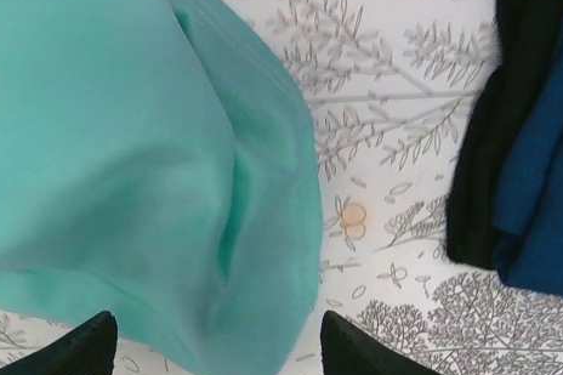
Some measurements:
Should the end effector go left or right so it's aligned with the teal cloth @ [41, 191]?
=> From what I can see, left.
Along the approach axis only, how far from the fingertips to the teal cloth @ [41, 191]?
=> 5 cm from the fingertips.
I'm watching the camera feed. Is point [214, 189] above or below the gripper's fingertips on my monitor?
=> In the frame, point [214, 189] is above the gripper's fingertips.
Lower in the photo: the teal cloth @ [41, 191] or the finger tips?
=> In the photo, the finger tips appear lower than the teal cloth @ [41, 191].
